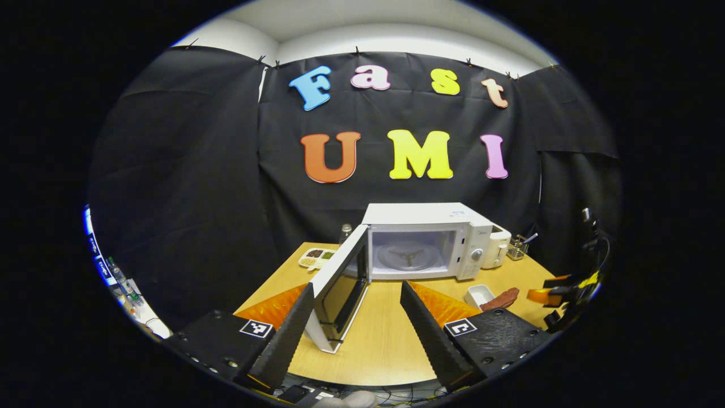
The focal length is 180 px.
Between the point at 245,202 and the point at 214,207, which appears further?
the point at 245,202

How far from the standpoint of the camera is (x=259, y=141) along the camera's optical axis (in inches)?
32.33

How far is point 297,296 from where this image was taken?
4.54 inches

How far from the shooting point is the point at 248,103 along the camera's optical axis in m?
0.682

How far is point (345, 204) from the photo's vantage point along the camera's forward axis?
0.898 metres

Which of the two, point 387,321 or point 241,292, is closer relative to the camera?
point 387,321

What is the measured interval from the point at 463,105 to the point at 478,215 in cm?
77.5

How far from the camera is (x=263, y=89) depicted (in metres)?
0.749

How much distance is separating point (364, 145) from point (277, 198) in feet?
1.795

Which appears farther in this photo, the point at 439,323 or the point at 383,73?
the point at 383,73

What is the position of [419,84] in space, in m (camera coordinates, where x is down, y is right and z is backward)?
(-0.793, 0.336, -0.763)

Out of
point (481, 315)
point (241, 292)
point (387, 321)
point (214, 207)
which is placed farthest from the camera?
point (241, 292)

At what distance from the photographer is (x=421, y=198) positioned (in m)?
0.890

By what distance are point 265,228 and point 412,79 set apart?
1.263 m

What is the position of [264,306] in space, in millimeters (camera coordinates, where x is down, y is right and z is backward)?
(76, -65, -92)

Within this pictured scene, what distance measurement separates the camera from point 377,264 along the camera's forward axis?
2.019 ft

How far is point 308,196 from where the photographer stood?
2.925 feet

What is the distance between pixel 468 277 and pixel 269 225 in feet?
3.192

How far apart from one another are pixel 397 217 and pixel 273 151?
0.750m

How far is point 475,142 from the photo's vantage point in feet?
2.624

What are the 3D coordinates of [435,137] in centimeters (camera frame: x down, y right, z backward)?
(-41.7, 39.4, -83.5)

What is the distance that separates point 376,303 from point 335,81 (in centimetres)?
117.1

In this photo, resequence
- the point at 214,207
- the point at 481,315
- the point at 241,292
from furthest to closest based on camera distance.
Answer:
the point at 241,292, the point at 214,207, the point at 481,315
